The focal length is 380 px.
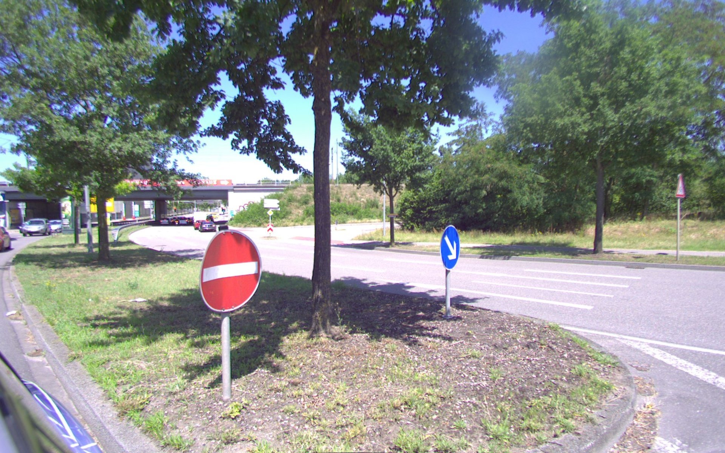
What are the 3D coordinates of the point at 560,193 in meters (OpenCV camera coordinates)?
(12.67, -1.94, 23.42)

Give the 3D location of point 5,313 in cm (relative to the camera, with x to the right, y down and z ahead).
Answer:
(-600, 146, 643)

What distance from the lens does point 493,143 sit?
25835 millimetres

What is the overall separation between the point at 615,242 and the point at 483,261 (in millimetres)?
7543

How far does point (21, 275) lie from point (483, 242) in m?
19.7

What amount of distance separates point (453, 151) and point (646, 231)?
47.9 ft

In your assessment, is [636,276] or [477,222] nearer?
[636,276]

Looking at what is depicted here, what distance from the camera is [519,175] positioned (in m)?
23.4

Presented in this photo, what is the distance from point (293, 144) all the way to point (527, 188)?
19960 millimetres

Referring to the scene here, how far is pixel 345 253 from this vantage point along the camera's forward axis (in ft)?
62.3

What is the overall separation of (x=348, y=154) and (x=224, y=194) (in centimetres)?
5031

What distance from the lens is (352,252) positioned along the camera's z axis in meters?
19.6

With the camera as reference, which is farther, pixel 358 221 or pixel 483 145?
pixel 358 221

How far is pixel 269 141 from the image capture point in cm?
658

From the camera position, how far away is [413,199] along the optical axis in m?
33.5

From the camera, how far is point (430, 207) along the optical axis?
32.4m

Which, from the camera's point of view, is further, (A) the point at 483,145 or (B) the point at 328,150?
(A) the point at 483,145

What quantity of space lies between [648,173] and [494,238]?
1016 cm

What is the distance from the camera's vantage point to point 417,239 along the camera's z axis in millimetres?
26066

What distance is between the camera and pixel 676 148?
1350cm

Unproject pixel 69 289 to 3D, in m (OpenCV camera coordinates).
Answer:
(-5.90, 1.28, 7.73)

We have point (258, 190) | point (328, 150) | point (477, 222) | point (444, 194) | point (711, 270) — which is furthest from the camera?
point (258, 190)

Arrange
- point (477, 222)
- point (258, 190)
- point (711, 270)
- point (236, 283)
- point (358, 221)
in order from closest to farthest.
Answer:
1. point (236, 283)
2. point (711, 270)
3. point (477, 222)
4. point (358, 221)
5. point (258, 190)
